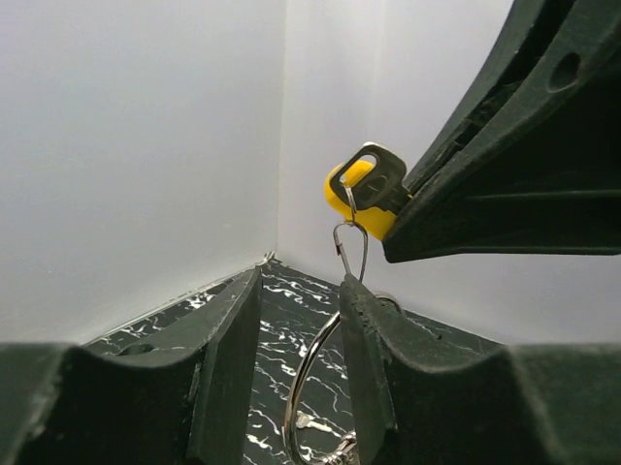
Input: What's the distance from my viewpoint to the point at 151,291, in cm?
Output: Maybe 73.7 cm.
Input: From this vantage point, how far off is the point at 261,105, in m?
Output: Roughly 0.838 m.
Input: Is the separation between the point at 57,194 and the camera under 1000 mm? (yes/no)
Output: Yes.
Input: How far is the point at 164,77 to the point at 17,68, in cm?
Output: 21.4 cm or so.
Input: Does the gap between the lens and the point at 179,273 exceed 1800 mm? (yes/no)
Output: No.
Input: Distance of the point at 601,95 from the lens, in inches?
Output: It's about 3.6 in away.
